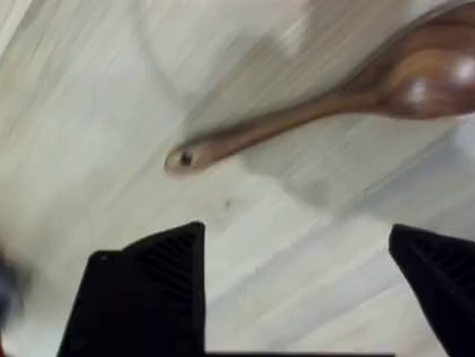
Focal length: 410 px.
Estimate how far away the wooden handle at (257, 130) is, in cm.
31.1
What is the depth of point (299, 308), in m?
0.394
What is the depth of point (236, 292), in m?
0.400
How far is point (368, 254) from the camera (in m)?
0.351
